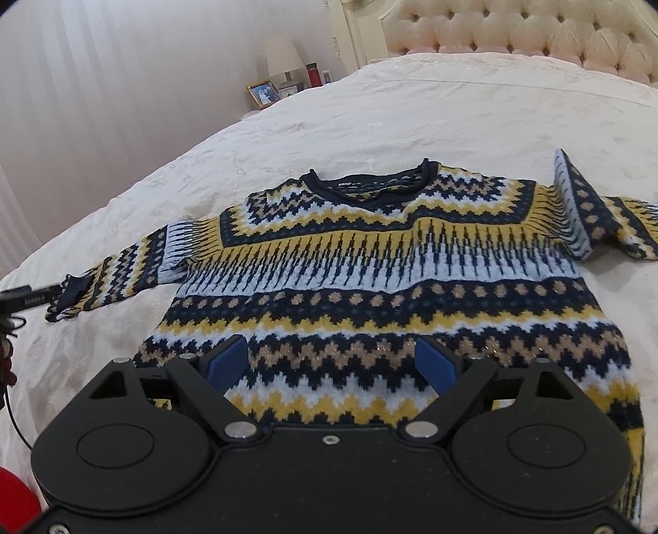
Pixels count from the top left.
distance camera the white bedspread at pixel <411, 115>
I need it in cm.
Roughly 57 cm
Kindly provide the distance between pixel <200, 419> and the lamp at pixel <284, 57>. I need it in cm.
Roughly 178 cm
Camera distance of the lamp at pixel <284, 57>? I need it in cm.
Roughly 135 cm
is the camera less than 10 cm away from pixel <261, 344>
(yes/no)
No
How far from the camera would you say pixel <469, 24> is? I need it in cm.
Roughly 81 cm
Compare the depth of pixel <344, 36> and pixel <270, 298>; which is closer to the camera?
Pixel <270, 298>
